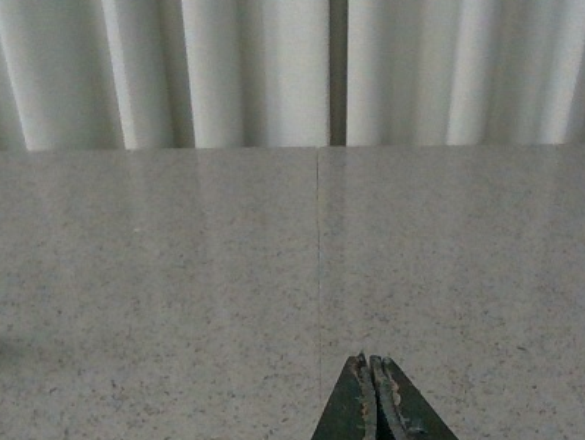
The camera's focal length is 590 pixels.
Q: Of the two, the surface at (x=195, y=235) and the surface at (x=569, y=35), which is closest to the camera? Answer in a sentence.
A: That would be the surface at (x=195, y=235).
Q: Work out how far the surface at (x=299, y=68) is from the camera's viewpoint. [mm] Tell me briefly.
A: Maybe 645 millimetres.
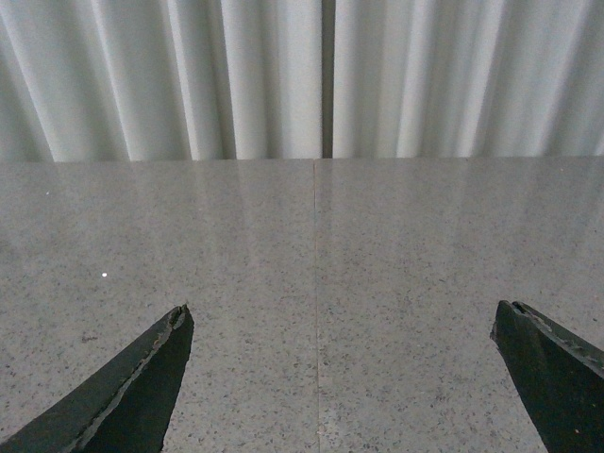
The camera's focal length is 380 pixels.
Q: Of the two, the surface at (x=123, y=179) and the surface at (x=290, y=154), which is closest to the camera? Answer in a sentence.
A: That would be the surface at (x=123, y=179).
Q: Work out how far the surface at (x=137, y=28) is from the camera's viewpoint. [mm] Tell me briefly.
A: Maybe 582 millimetres.
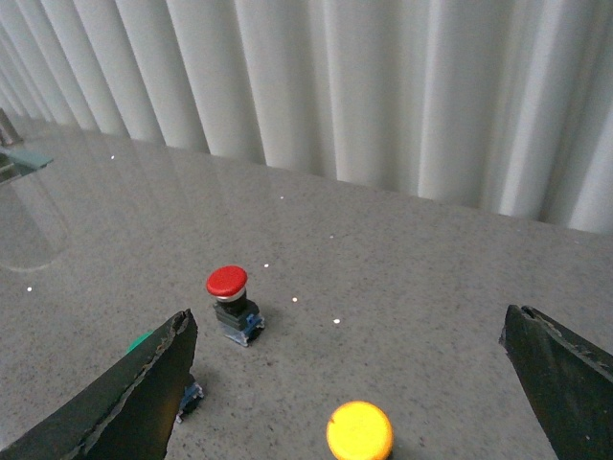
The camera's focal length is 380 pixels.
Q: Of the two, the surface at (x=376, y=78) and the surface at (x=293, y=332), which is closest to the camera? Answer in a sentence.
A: That would be the surface at (x=293, y=332).
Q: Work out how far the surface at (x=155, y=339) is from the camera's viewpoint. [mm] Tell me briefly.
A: Maybe 84 millimetres.
